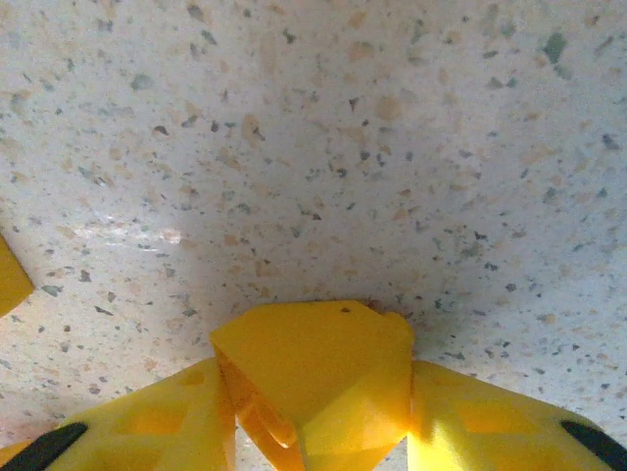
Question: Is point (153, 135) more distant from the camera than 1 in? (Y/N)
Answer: Y.

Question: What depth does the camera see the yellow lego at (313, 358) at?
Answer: Roughly 7.3 cm from the viewpoint.

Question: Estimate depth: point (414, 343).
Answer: That's 9.3 cm.

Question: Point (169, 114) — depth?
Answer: It's roughly 6.7 cm from the lens.

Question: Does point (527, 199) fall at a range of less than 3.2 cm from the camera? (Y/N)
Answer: N.

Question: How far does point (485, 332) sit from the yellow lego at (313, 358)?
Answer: Looks like 4.4 cm.

